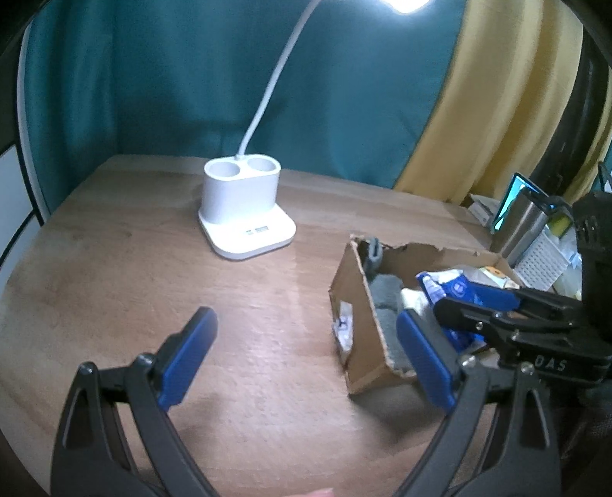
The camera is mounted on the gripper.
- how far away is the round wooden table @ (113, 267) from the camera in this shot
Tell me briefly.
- The round wooden table @ (113, 267) sits 18.5 centimetres from the camera.
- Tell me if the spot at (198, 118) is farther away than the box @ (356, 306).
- Yes.
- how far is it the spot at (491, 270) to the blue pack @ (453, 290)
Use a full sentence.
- The Euclidean distance from the spot at (491, 270) to the blue pack @ (453, 290) measures 15.7 centimetres.
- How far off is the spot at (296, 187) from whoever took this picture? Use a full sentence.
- The range from the camera to the spot at (296, 187) is 38.4 centimetres.
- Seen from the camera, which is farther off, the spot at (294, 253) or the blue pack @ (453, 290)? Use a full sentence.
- Of the spot at (294, 253) and the blue pack @ (453, 290), the more distant from the viewpoint is the spot at (294, 253).
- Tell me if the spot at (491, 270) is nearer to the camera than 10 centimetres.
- No.
